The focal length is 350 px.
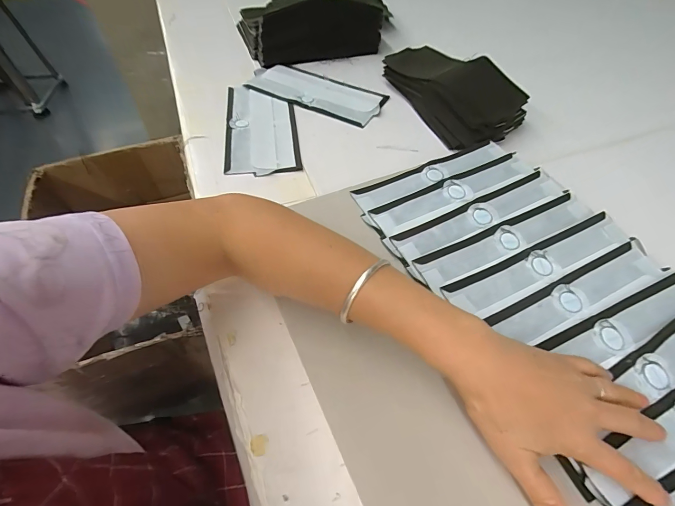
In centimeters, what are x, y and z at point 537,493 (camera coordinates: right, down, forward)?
(13.5, 16.3, 23.7)

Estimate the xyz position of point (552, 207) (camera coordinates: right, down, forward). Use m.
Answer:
(0.256, -0.054, 0.418)

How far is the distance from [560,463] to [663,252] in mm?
297

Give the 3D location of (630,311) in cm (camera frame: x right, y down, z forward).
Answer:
(28.6, 5.7, 34.3)

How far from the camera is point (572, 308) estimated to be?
1.126 feet

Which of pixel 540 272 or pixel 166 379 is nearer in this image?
pixel 540 272

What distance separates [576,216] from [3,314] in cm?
51.0

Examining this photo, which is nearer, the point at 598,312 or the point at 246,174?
the point at 598,312

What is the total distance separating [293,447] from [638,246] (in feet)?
1.350

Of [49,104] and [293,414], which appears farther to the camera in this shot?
[49,104]

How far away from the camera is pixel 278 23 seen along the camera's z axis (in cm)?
60.6

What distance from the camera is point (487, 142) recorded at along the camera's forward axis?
49.6 centimetres

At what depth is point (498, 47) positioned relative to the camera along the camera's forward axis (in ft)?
5.625

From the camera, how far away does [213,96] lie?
2.463 feet

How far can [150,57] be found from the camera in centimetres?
125.0

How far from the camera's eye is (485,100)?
0.521m

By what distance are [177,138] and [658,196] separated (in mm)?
717

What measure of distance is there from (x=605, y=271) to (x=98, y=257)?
456 millimetres

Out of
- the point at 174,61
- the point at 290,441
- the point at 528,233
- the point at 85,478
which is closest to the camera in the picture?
the point at 85,478

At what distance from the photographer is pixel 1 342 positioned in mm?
184

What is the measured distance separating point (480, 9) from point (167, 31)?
1435 mm

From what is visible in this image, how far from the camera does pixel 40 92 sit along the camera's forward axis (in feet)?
5.553

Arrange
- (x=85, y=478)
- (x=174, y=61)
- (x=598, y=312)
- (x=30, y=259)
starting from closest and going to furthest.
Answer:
(x=30, y=259) → (x=85, y=478) → (x=598, y=312) → (x=174, y=61)
